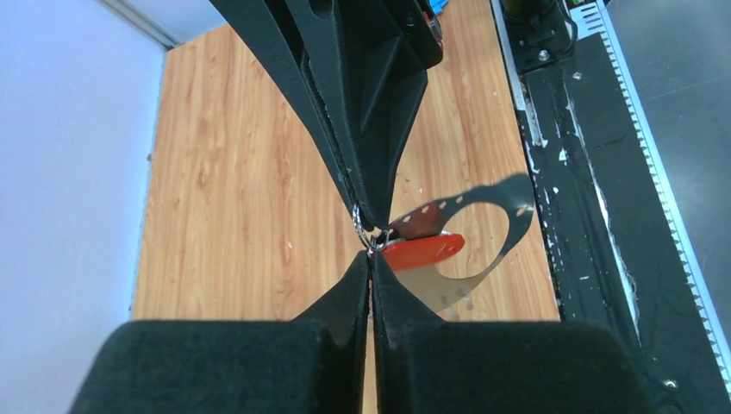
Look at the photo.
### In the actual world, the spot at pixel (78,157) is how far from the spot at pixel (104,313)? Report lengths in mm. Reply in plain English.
288 mm or so.

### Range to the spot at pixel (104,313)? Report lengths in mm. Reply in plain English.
That's 661 mm.

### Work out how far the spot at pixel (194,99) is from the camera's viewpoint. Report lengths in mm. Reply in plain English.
The depth is 775 mm.

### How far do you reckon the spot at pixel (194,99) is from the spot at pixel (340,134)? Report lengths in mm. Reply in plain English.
Around 763 mm.

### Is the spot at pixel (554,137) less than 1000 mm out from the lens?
yep

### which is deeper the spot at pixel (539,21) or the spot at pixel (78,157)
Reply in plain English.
The spot at pixel (78,157) sits farther back.

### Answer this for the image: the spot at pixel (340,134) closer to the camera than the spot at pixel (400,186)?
yep

